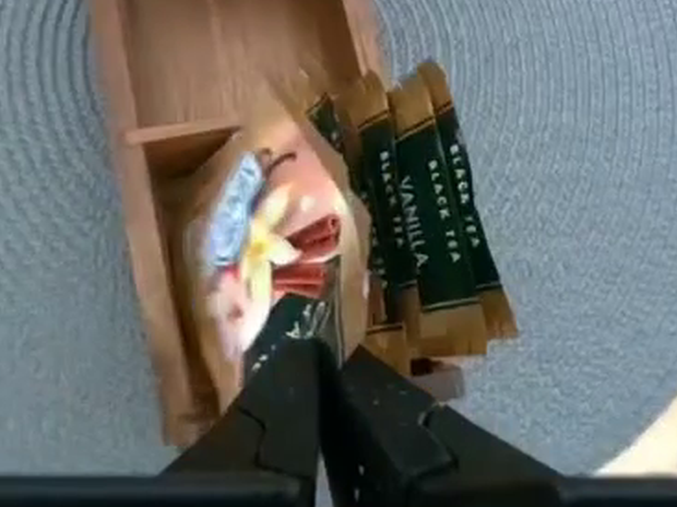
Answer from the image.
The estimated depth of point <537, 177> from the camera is 22.9 centimeters.
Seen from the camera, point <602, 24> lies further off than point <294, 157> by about 11.9 centimeters.
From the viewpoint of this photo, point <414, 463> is 6.3 centimeters away.
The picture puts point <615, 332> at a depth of 22.5 centimeters.
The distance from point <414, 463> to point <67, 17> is 20.8 centimeters.
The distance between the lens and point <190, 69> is 20.4 centimeters.
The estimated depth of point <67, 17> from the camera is 20.5 centimeters.
